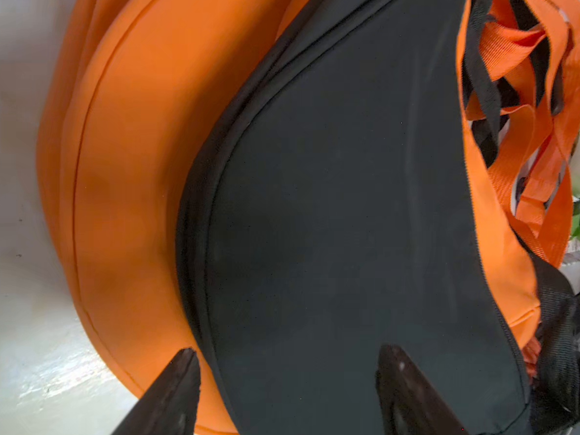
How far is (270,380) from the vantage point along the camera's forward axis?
0.463 feet

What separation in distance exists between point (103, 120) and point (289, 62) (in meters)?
0.07

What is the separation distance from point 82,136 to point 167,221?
0.04 m

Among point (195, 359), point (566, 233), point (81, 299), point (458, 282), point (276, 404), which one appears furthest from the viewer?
point (566, 233)

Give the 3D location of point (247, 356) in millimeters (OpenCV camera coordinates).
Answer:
(-17, 51, 135)

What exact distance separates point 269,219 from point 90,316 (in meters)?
0.07

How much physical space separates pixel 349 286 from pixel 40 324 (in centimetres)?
12.9

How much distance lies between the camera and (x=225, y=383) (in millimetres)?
134

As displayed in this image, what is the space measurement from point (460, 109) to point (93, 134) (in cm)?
16.3

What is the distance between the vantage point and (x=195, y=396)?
0.10 metres

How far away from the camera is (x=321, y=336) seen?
0.15 meters

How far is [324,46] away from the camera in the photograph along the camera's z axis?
118 mm

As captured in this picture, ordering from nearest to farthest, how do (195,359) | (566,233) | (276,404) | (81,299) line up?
(195,359) < (81,299) < (276,404) < (566,233)

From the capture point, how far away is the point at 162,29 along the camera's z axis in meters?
0.11

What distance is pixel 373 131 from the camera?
5.37 inches

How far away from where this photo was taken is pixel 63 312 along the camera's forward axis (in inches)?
5.57

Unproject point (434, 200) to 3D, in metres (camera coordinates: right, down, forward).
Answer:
(0.071, -0.008, 0.161)

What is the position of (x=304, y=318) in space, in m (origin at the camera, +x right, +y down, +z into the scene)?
(0.006, 0.039, 0.141)

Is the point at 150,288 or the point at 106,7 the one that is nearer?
the point at 106,7

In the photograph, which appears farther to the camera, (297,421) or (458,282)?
(458,282)

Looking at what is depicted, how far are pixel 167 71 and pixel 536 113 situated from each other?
0.37m

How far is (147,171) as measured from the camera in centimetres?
11.8

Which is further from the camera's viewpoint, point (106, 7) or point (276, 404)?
point (276, 404)
